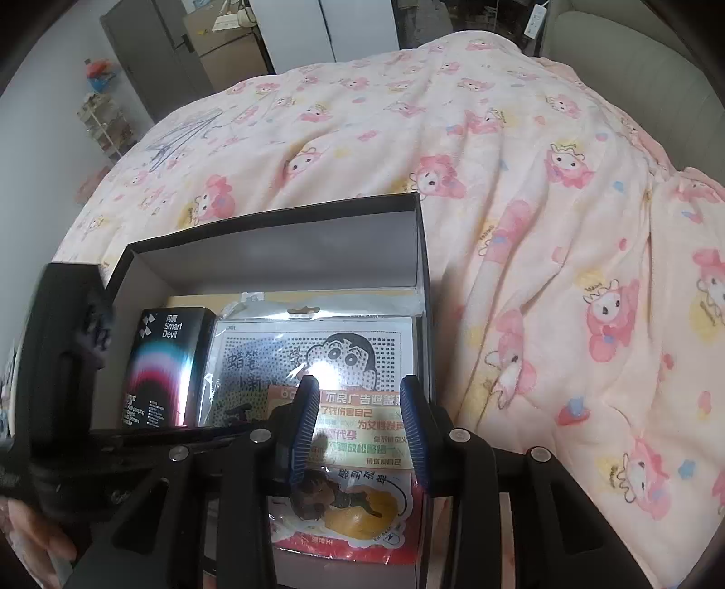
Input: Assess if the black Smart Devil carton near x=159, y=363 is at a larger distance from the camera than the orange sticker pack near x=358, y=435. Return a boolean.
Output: True
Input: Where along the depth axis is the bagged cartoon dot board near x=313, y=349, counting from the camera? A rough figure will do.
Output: 8 inches
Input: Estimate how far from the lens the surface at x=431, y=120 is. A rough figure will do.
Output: 13 inches
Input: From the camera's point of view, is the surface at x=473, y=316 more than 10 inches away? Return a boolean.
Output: False
